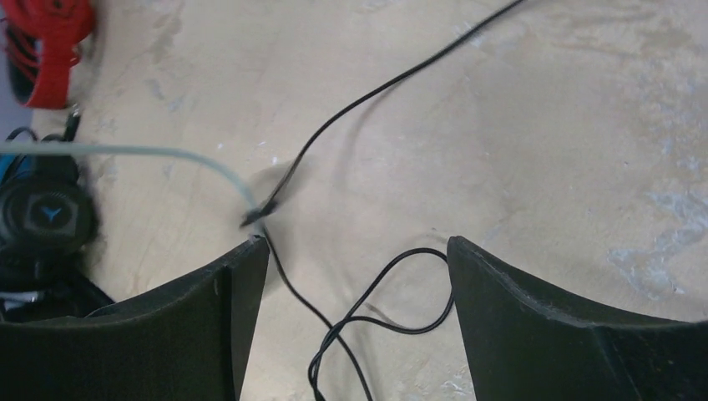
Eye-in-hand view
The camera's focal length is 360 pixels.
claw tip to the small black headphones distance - 433 millimetres
